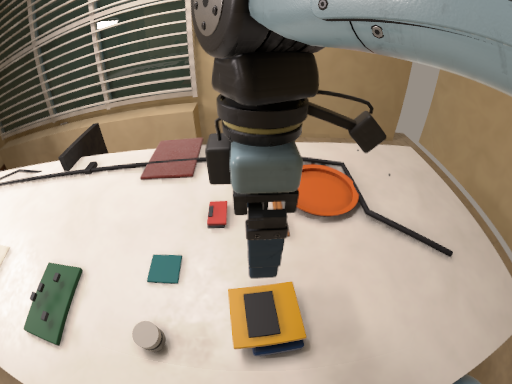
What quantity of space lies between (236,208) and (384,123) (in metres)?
3.523

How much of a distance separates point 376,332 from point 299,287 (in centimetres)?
25.5

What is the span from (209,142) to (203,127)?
287.8 cm

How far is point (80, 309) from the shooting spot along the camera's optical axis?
0.478 m

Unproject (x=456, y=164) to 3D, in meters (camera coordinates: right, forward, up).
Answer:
(2.874, 2.369, 0.394)

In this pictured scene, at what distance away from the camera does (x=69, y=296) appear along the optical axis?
486 mm

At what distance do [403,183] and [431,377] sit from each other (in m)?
0.856

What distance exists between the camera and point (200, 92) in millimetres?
2554

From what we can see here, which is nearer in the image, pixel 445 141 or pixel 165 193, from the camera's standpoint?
pixel 165 193

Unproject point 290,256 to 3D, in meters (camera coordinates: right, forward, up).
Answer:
(0.104, 0.667, -0.195)

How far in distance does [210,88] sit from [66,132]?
82.35 inches

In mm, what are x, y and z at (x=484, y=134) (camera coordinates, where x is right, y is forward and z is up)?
(2890, 1784, 727)

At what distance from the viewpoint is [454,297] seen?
0.492 meters

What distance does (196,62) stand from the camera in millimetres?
2305

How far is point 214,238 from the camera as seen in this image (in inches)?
28.30

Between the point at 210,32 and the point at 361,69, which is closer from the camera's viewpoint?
the point at 210,32

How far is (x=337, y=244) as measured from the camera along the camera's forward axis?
697mm

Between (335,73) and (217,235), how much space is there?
2.625m

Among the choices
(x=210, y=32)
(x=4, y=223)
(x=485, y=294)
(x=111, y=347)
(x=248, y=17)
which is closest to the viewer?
(x=248, y=17)

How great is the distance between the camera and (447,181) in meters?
2.347

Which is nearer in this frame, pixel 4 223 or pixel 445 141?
pixel 4 223

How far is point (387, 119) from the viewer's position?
288.7cm

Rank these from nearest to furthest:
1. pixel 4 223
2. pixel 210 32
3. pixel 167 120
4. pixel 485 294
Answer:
1. pixel 210 32
2. pixel 485 294
3. pixel 4 223
4. pixel 167 120
